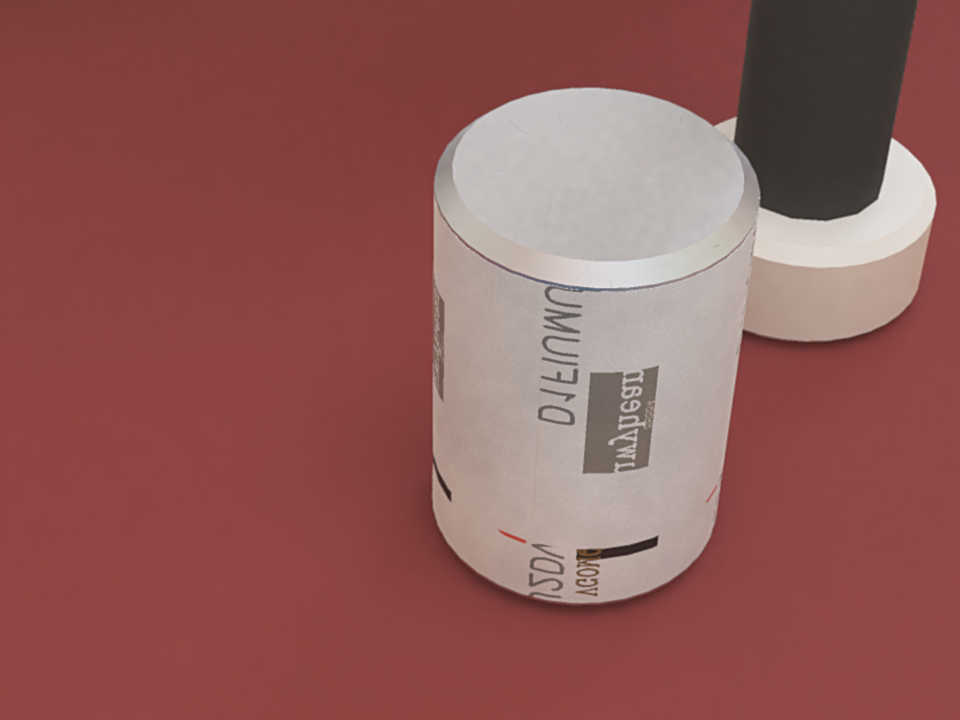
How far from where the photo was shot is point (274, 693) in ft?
1.57

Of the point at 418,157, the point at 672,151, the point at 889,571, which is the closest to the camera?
the point at 672,151

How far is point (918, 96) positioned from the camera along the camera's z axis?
67.2 centimetres

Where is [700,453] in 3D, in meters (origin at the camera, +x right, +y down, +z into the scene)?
(0.053, 0.022, 0.476)

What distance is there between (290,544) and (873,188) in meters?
0.19

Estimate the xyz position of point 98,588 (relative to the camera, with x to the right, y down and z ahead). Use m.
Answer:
(-0.096, 0.057, 0.501)

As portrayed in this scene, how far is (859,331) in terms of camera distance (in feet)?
1.88

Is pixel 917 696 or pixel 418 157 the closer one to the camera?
pixel 917 696

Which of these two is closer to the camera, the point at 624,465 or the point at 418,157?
the point at 624,465

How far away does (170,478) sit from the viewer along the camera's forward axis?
1.740 ft

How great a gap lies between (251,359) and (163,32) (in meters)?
0.17

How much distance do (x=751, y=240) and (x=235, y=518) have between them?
0.523 ft

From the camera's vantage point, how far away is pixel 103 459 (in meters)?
0.54

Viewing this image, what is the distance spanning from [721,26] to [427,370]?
0.684 ft

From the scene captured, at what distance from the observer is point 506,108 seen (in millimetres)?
469

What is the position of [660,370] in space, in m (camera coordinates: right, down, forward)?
(0.040, 0.002, 0.446)

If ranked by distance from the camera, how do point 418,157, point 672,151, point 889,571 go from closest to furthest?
1. point 672,151
2. point 889,571
3. point 418,157

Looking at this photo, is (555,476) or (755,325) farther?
(755,325)

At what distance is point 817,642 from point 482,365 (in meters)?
0.11

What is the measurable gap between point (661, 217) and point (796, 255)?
0.408 feet

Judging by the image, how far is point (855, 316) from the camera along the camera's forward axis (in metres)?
0.57

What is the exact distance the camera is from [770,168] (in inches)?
21.91

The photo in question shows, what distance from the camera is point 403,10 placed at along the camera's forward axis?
0.71 metres
